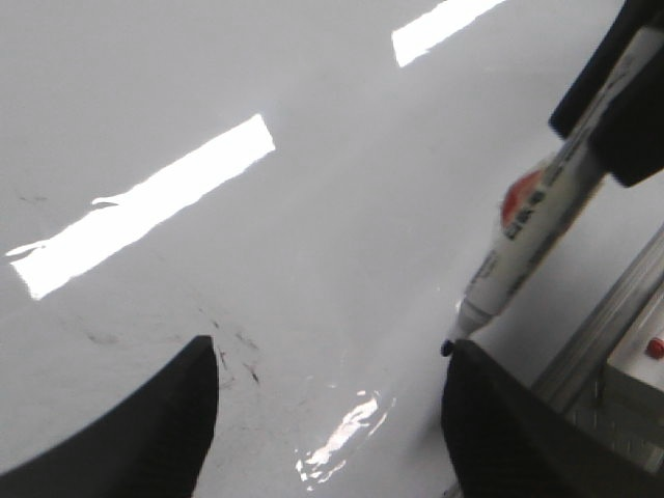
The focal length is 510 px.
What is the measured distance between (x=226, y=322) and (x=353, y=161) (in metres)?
0.114

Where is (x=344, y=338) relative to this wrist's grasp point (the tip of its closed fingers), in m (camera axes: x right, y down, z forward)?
(0.006, 0.020, 0.127)

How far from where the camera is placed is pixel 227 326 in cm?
23.0

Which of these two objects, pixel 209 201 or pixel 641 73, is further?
pixel 209 201

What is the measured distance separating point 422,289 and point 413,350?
32mm

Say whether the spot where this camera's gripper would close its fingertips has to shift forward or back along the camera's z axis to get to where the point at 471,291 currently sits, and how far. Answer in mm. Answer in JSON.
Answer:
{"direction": "forward", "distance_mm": 63}

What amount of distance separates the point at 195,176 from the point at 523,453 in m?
0.212

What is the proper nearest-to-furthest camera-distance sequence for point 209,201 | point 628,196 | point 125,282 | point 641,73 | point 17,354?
point 641,73 < point 17,354 < point 125,282 < point 209,201 < point 628,196

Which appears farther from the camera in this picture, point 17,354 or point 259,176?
point 259,176

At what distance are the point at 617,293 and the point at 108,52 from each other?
31.2 centimetres

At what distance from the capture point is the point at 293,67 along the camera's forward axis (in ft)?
0.981

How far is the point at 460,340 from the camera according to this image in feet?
0.391

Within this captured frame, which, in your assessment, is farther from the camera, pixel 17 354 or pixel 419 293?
pixel 419 293

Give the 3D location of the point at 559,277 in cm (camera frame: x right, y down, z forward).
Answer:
(13.0, 2.8, 29.5)

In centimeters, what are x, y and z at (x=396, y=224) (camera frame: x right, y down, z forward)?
(3.5, -0.2, 27.8)

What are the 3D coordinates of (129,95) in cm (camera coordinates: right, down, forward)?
(-10.3, -6.7, 26.1)

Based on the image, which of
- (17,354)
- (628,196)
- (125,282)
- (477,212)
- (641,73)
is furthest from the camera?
(628,196)

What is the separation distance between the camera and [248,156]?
0.267 metres

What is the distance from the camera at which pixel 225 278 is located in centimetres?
23.8

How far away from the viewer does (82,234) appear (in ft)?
0.746

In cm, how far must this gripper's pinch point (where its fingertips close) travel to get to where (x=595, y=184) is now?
10.3

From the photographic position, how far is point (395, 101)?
12.31 inches

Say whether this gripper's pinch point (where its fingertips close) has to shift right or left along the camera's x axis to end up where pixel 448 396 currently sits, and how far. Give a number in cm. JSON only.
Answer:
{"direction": "right", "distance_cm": 2.5}

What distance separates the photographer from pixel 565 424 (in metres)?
0.078

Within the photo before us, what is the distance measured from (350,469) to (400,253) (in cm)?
10.7

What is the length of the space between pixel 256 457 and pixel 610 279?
226 mm

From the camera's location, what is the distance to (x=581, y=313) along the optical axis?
290 millimetres
